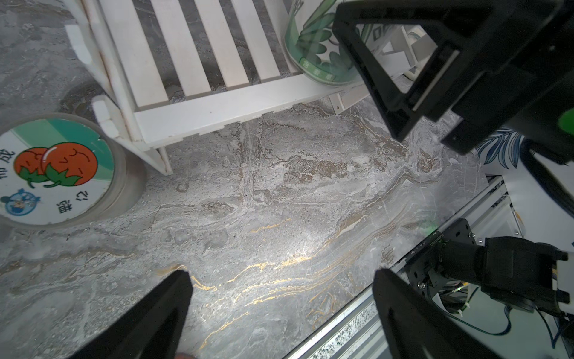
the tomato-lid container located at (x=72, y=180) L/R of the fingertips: left
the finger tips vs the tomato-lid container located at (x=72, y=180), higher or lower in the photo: lower
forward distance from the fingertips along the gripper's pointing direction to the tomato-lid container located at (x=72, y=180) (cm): 7.0
